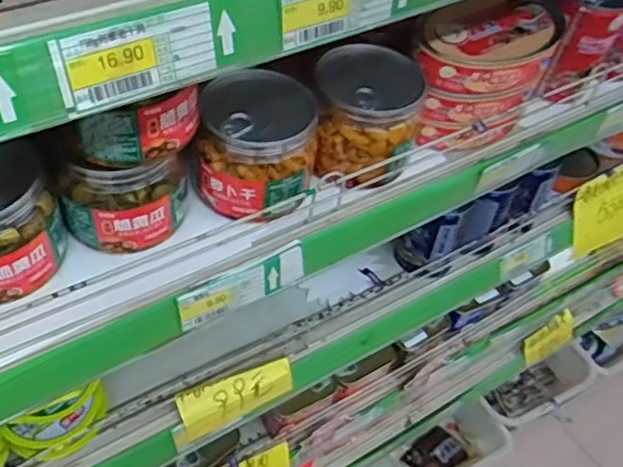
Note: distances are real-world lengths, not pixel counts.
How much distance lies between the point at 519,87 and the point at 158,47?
382 mm

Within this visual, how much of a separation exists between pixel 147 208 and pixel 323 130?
0.546 ft

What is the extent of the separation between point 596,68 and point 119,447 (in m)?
0.61

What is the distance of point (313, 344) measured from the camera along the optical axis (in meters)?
0.73

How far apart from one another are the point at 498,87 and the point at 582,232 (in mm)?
443

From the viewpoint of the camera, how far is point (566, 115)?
2.307 feet

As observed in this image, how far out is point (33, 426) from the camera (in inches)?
22.44

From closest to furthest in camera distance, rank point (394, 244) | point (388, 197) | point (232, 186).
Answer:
point (232, 186)
point (388, 197)
point (394, 244)

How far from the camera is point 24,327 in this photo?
0.45m

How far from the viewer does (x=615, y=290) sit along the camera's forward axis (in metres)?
1.53

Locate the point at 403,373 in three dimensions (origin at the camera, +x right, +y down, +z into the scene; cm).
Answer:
(13.2, 20.5, 96.9)

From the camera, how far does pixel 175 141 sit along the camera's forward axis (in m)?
0.44

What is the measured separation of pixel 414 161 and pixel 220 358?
303 millimetres

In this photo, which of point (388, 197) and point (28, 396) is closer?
point (28, 396)

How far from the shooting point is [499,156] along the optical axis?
0.64 m

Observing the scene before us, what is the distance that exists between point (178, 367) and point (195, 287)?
0.25 metres

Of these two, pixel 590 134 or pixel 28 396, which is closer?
pixel 28 396

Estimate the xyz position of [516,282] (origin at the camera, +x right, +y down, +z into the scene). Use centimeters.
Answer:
(31.7, 7.5, 104.9)

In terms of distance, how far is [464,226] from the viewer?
2.541 ft

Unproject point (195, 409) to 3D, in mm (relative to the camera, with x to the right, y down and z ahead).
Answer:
(-120, 181, 656)

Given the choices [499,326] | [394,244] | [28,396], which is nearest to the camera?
[28,396]

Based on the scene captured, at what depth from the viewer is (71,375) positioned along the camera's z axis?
1.560 ft

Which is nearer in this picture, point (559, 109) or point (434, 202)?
point (434, 202)
